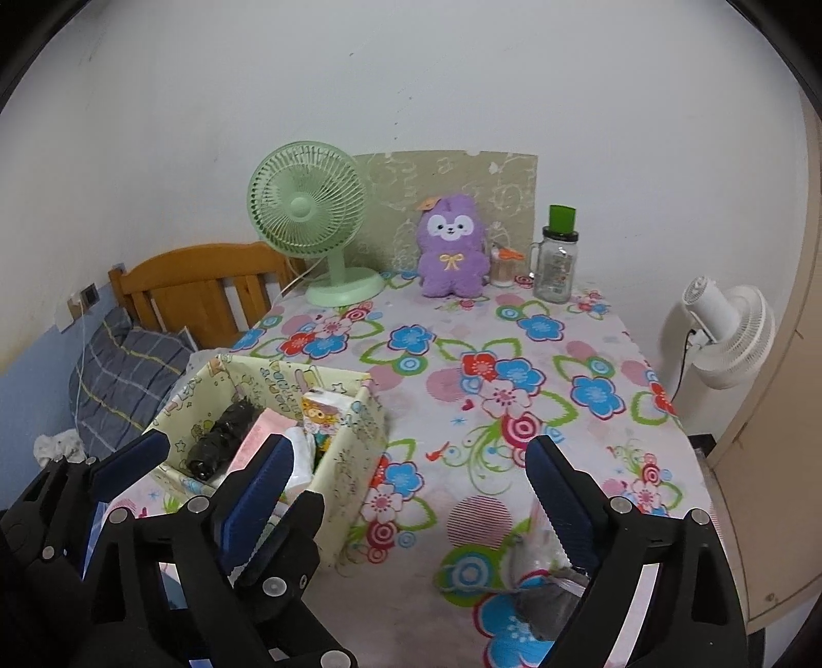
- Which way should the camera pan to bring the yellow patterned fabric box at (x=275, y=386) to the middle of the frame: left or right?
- left
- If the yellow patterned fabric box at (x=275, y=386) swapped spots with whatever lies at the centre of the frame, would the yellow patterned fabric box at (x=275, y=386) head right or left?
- right
